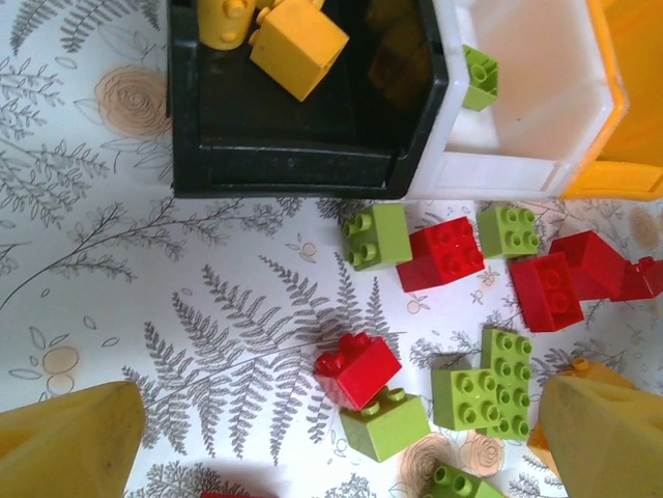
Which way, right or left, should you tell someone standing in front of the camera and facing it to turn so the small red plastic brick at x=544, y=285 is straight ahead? left
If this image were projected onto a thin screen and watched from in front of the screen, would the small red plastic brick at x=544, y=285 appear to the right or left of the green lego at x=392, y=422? right
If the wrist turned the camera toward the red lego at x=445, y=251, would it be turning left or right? right
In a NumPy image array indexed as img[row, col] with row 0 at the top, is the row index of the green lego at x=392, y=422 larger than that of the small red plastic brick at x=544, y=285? yes
